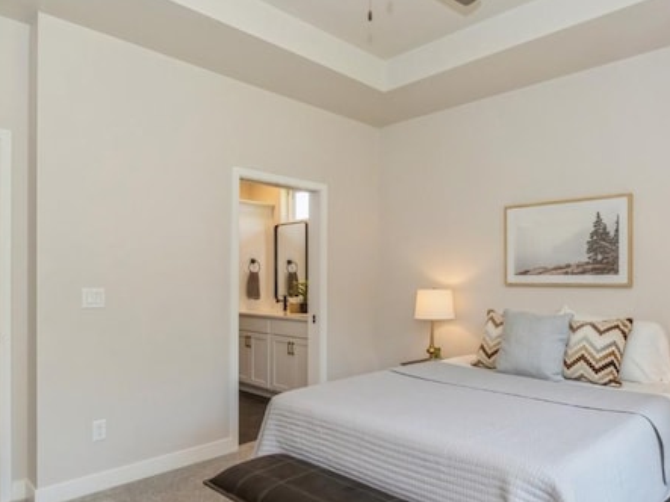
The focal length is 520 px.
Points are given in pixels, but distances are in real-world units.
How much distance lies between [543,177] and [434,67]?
1096 millimetres

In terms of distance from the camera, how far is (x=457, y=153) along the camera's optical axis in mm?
4186

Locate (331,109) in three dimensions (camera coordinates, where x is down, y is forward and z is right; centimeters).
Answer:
(-118, 439, -1)

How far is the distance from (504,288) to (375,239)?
54.7 inches

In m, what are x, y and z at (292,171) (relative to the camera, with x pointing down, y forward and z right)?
(-0.62, 4.15, -0.32)

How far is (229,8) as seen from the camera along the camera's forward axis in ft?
9.99

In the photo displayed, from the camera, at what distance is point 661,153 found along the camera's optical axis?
302cm

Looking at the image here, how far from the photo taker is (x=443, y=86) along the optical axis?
3.79 meters

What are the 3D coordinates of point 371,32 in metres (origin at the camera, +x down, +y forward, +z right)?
(-1.46, 3.50, 0.25)

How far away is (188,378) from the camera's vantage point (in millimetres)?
3523

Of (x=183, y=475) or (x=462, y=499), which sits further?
(x=183, y=475)

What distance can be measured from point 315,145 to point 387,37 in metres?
1.11

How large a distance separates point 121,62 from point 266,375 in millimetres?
2974

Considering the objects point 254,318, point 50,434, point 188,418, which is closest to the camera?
point 50,434

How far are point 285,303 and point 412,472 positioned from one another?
3650mm

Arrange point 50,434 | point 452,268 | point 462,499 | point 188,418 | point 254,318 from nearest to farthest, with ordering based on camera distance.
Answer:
point 462,499 < point 50,434 < point 188,418 < point 452,268 < point 254,318

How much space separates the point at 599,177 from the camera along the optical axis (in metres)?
3.30

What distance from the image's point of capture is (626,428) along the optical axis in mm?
1956

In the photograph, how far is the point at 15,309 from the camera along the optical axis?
302 centimetres

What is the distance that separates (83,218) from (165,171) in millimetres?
585

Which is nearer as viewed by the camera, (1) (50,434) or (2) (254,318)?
(1) (50,434)

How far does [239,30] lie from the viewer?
3.11m

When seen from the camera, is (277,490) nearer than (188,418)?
Yes
